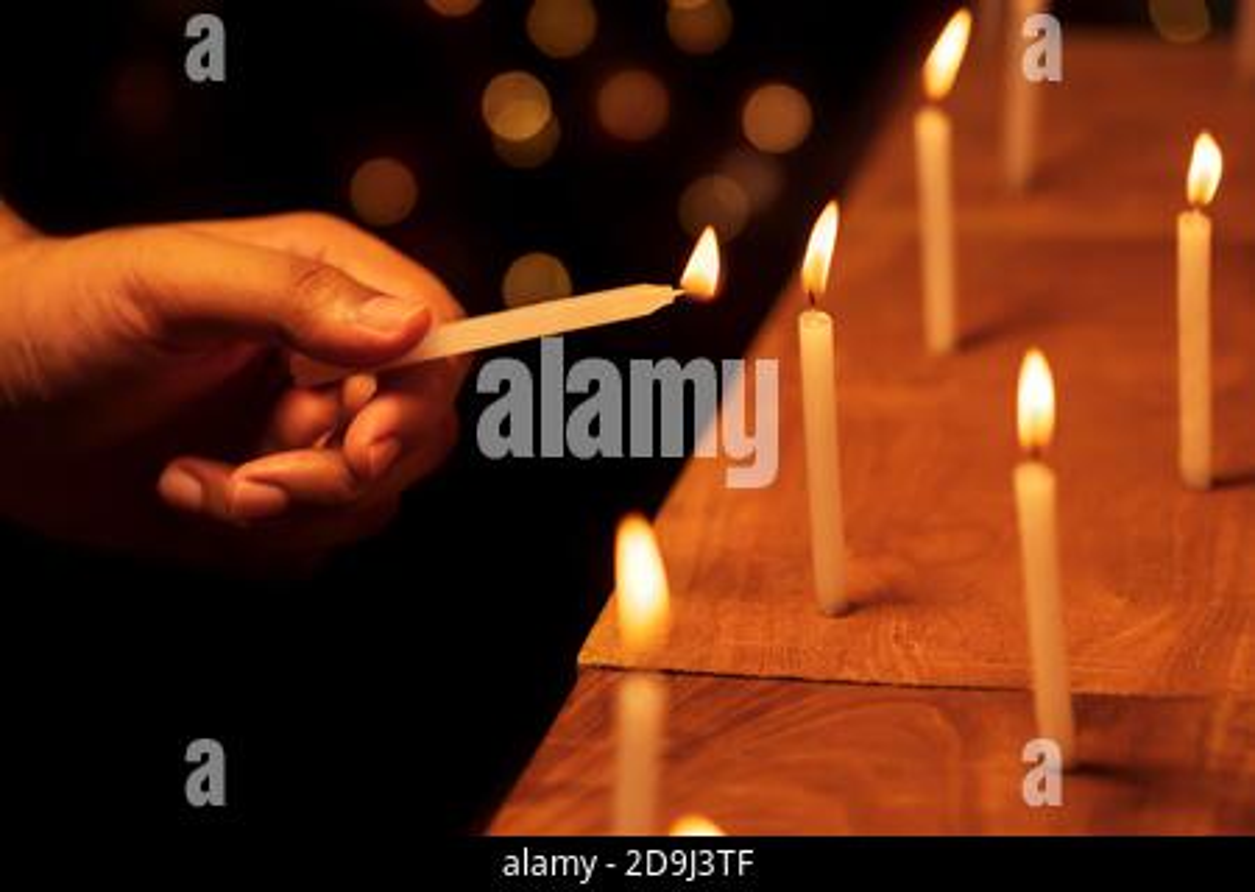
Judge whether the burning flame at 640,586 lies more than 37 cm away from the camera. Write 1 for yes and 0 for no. 1
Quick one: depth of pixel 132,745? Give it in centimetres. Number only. 118.3
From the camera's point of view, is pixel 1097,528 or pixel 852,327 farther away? pixel 852,327
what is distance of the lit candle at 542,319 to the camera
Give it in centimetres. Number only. 80.7
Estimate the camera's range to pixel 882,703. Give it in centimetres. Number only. 78.2
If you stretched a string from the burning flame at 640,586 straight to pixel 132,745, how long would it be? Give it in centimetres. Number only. 49.1
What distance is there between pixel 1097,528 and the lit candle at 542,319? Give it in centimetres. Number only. 17.1
